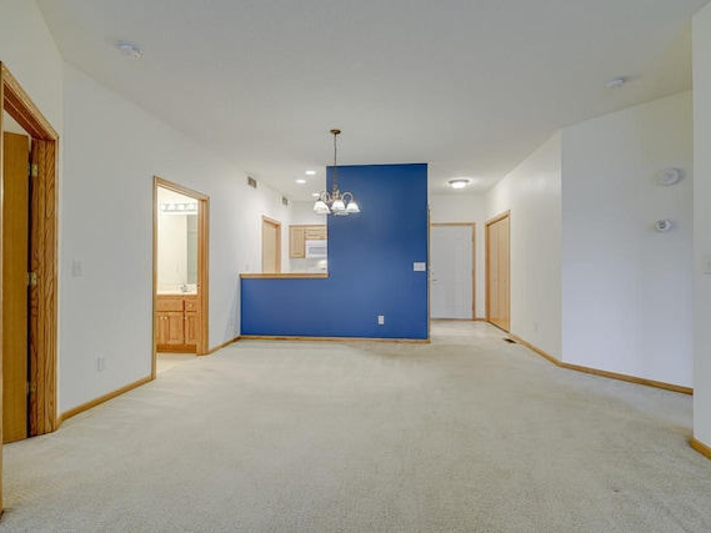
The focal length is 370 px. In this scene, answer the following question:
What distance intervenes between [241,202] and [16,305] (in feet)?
12.3

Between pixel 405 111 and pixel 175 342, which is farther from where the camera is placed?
pixel 175 342

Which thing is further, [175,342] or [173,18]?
[175,342]

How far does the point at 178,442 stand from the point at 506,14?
11.1 ft

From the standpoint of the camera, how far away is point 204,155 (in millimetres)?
4822

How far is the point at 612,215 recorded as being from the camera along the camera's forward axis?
12.5ft

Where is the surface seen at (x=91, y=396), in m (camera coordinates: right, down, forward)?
(-2.11, 1.04, 3.05)

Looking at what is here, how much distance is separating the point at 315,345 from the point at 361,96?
344 cm

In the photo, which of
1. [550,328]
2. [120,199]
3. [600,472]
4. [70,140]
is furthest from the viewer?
[550,328]

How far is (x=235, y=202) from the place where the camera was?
576 cm

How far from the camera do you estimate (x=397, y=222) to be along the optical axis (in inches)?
221

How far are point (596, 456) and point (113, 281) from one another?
3.84 meters

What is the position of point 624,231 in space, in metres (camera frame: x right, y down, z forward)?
(2.72, -0.35, 3.72)

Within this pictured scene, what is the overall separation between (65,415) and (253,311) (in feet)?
10.4

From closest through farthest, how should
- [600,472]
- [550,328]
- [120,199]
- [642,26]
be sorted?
[600,472] → [642,26] → [120,199] → [550,328]

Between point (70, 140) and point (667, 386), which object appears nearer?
point (70, 140)

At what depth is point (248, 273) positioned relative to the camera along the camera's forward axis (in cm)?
595

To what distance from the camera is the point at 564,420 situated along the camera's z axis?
2.72m

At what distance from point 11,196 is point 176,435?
190 cm

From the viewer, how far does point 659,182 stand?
3501 millimetres

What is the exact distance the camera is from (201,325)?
4.84 m

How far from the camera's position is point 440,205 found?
7.96 metres

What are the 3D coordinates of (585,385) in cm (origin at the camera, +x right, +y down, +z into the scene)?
(221, 114, 354)
